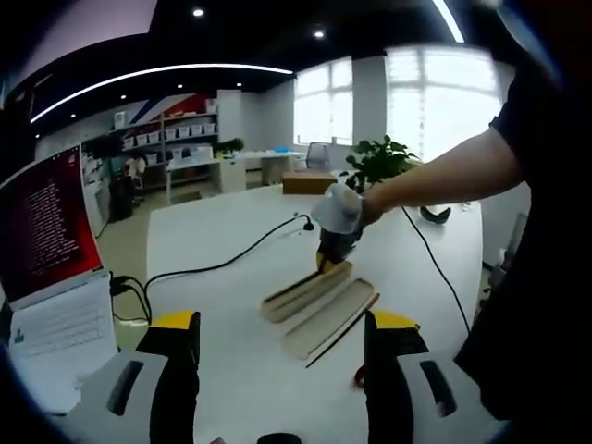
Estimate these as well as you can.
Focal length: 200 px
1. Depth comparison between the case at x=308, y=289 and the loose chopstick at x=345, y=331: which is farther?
The case.
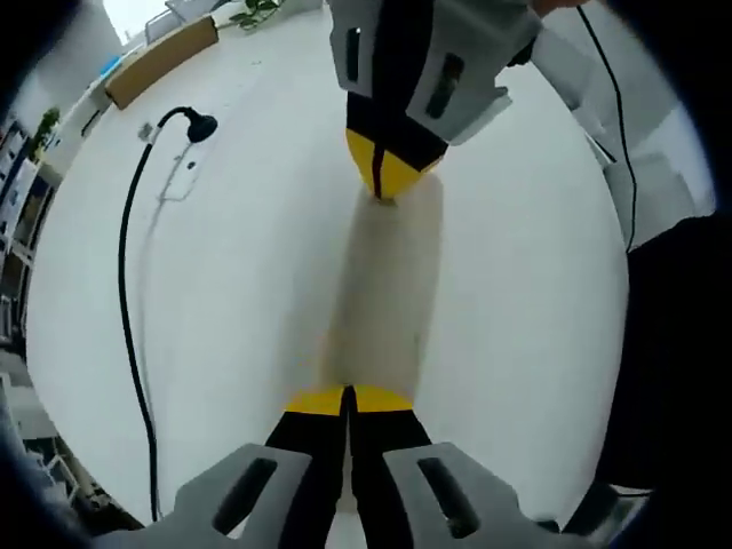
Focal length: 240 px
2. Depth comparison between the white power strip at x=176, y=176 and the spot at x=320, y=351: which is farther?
The white power strip at x=176, y=176.
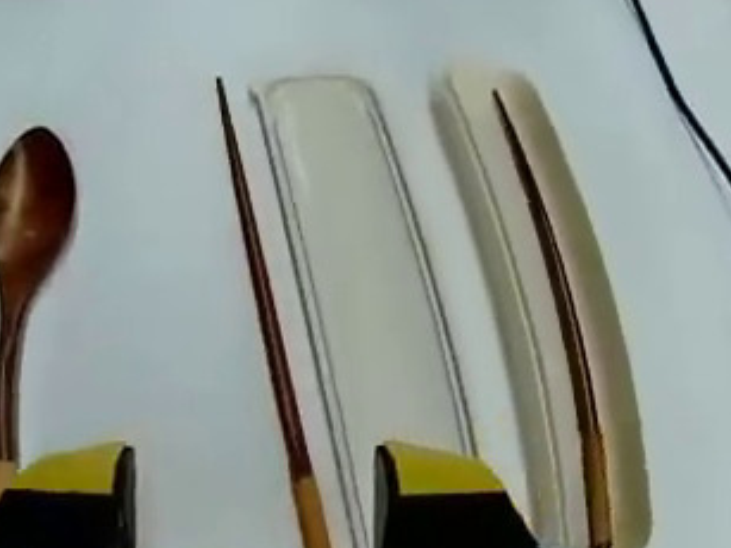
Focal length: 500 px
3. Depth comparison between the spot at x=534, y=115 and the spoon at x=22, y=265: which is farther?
The spot at x=534, y=115.
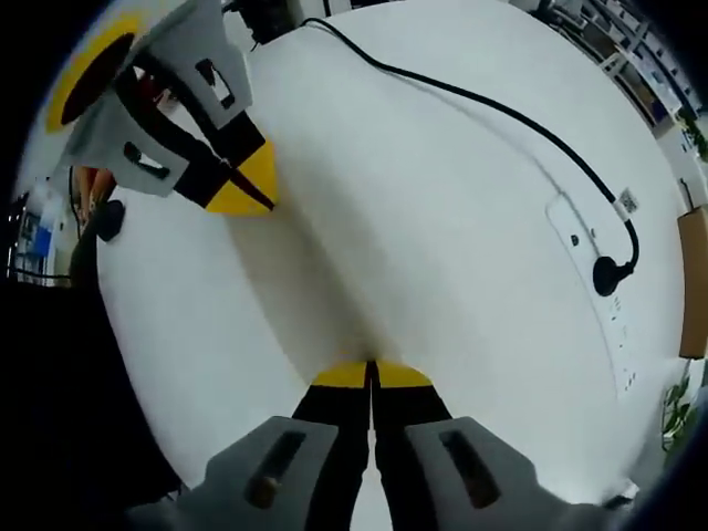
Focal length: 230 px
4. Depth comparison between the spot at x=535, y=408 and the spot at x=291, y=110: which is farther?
The spot at x=291, y=110.
